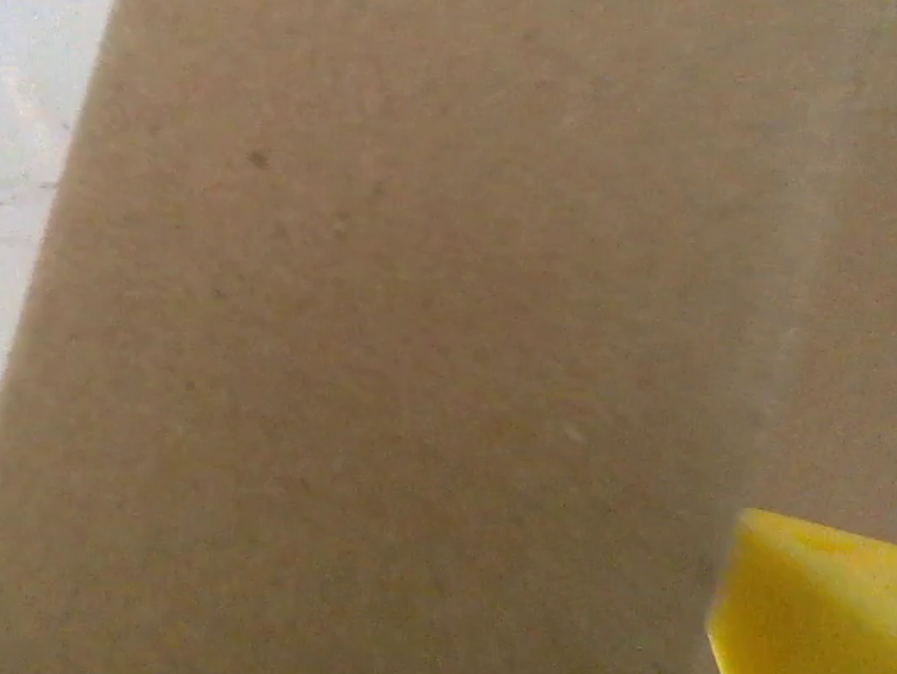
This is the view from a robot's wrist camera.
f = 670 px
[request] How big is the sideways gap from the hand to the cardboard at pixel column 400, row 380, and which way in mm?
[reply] 3 millimeters to the right
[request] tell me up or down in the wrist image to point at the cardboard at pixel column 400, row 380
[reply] Up
